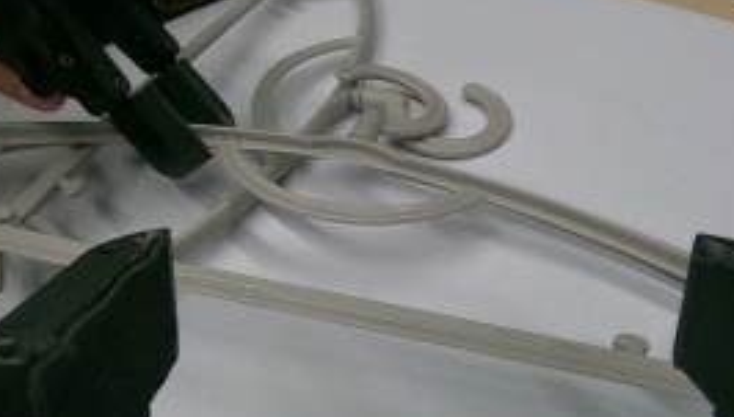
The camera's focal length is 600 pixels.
Looking at the spot at (28, 17) and the spot at (340, 131), what sits nearer the lens is the spot at (28, 17).
The range from the camera to the spot at (177, 34) is 41.1 cm.
Along the camera's viewing axis, the spot at (139, 111) is 24.1 cm out.
The depth of the spot at (249, 156) is 29.0 cm.
